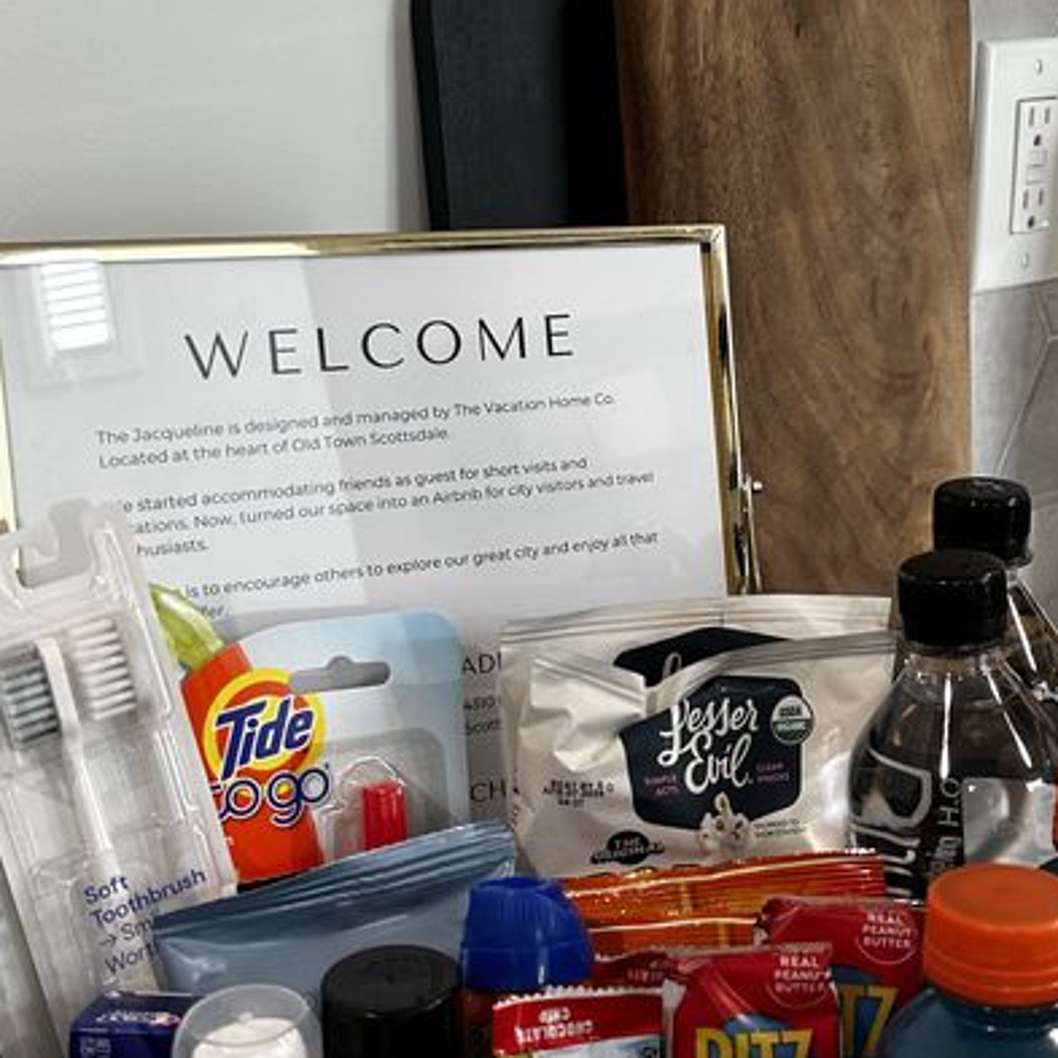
what depth is the lesser evil snack bag at (687, 728) at
A. 84.8 cm
B. 51.0 cm
-> A
